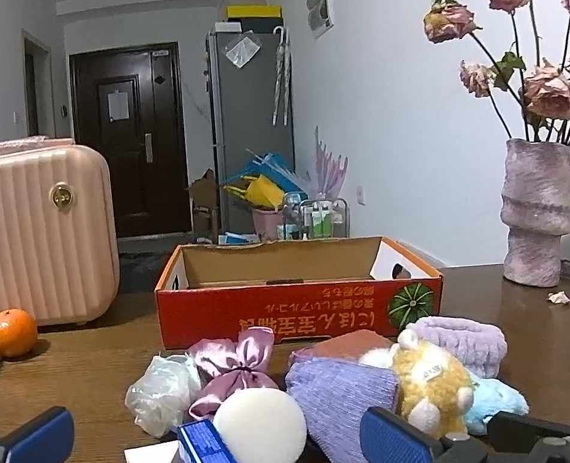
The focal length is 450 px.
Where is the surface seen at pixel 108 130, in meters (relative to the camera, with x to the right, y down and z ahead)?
(-1.864, -1.151, 4.537)

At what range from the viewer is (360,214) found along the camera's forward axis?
2.11 metres

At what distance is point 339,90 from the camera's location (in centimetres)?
224.3

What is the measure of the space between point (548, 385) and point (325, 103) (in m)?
2.26

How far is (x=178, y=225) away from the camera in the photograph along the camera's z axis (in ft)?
16.09

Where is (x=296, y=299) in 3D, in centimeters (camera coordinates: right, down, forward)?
(1.3, 7.4, 48.7)

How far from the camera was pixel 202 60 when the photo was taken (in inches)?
181.88

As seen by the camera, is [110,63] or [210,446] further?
[110,63]

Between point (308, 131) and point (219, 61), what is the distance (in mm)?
833

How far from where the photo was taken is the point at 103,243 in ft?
1.78

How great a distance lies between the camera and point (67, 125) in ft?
13.85

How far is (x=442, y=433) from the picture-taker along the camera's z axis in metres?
0.25

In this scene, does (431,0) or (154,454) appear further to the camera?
(431,0)

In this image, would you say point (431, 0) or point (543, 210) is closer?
point (543, 210)

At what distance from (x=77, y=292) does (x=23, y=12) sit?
3555 mm

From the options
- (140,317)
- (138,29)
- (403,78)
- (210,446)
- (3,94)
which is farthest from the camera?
(138,29)

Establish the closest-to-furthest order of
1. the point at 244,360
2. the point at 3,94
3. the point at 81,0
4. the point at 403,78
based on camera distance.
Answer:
1. the point at 244,360
2. the point at 403,78
3. the point at 3,94
4. the point at 81,0

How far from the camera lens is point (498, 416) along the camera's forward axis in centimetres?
16.0

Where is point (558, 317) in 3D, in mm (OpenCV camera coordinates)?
(402, 105, 558)

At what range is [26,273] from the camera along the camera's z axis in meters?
0.51

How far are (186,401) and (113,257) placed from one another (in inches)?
12.69

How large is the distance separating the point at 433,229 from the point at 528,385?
3.711 feet

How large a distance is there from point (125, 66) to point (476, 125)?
13.863 feet
